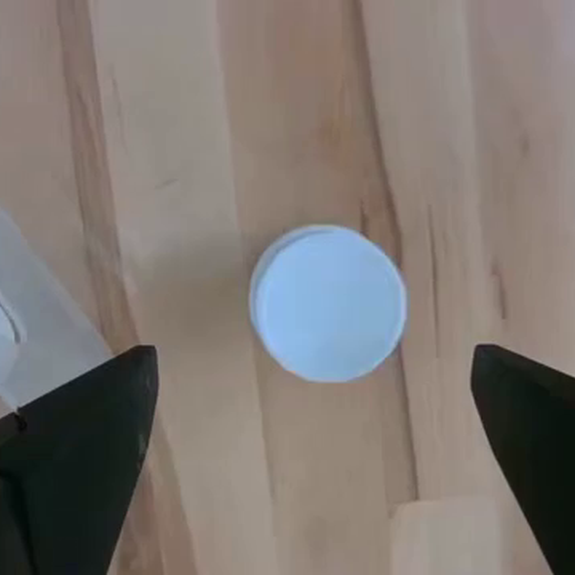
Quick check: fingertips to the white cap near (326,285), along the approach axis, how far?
2.7 centimetres more.
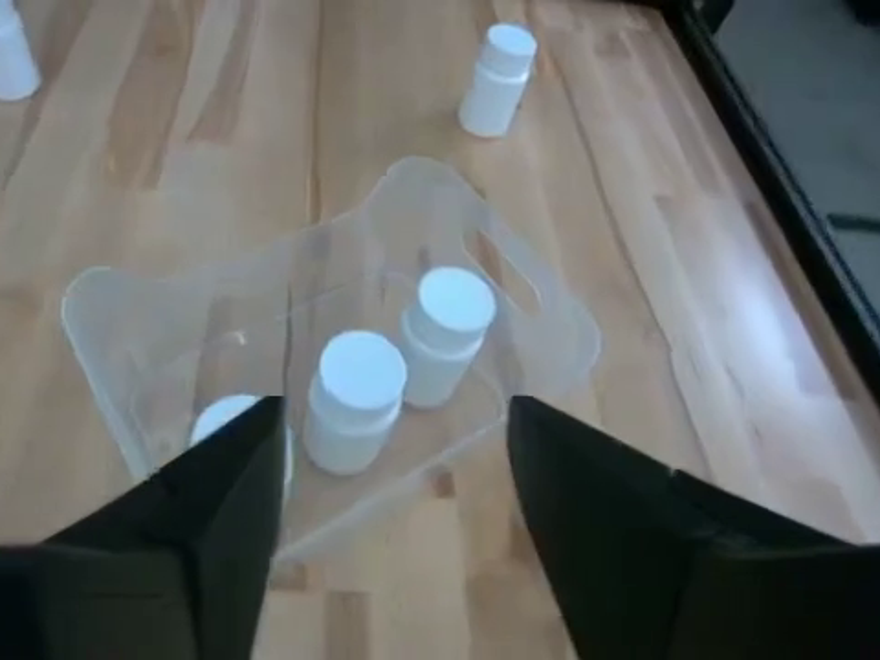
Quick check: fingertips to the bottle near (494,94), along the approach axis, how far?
36.5 centimetres more.
